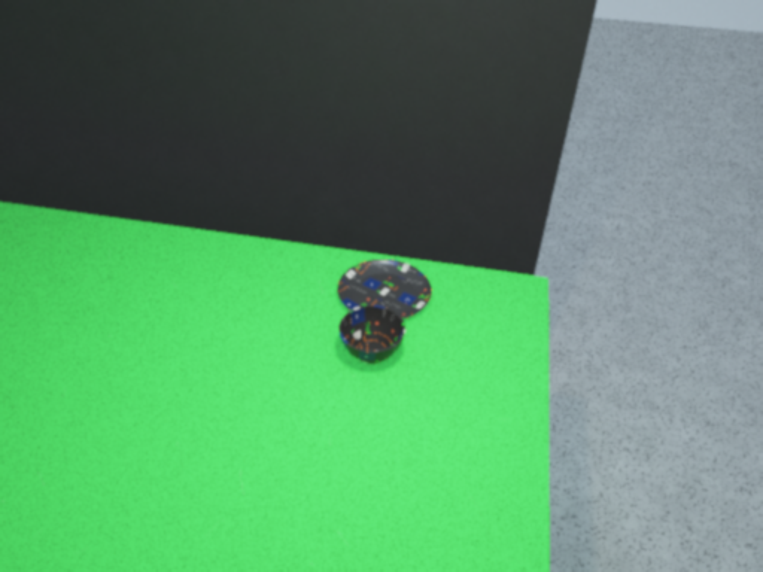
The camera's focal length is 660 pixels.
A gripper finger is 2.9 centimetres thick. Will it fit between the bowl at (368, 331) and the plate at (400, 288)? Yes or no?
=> No.
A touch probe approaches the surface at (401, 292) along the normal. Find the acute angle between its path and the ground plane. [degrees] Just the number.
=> 90
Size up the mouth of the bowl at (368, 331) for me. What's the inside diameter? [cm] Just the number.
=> 8.7
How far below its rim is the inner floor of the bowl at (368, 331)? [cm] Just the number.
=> 4.7
